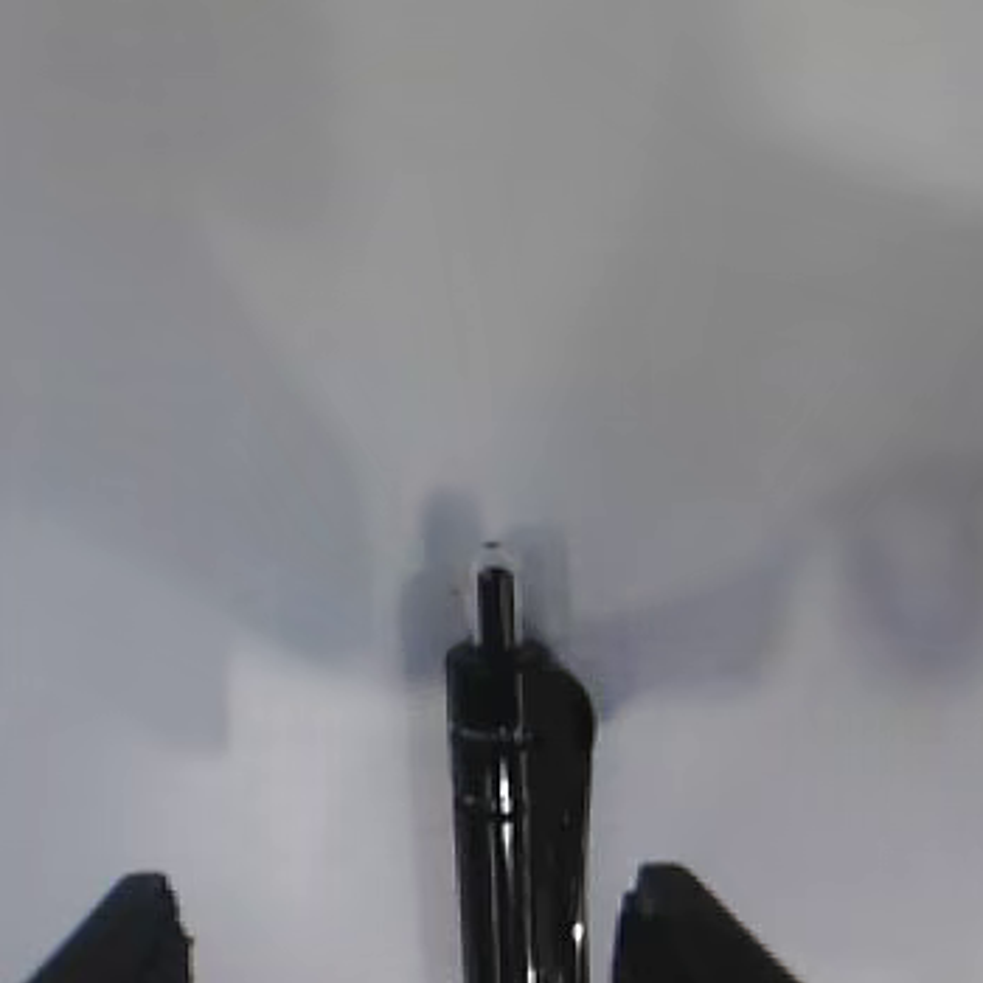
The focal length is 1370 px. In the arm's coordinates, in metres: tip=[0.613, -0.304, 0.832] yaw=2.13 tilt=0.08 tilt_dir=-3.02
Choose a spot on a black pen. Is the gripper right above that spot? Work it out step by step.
Black pen: at (518, 928)
Spot straight below the gripper: (377, 734)
Gap right in the image ≈ 0.015 m
Gap up in the image ≈ -0.019 m
Image right, in the arm's axes = (cos(yaw), sin(yaw)) = (cos(2.13), sin(2.13)) = (-0.531, 0.848)
Image up, in the arm's axes = (-sin(yaw), cos(yaw)) = (-0.848, -0.531)
Move = gap right * image right + gap up * image up = 0.015 * (-0.531, 0.848) + (-0.019) * (-0.848, -0.531) = (0.008, 0.023) m
New position = tip + move = (0.613, -0.304) + (0.008, 0.023) = (0.621, -0.281) m
Distance to move = sqrt(0.008^2 + 0.023^2) = 0.024 m
Lined up (within 0.02 m)? 0.024 >= 0.02, so no
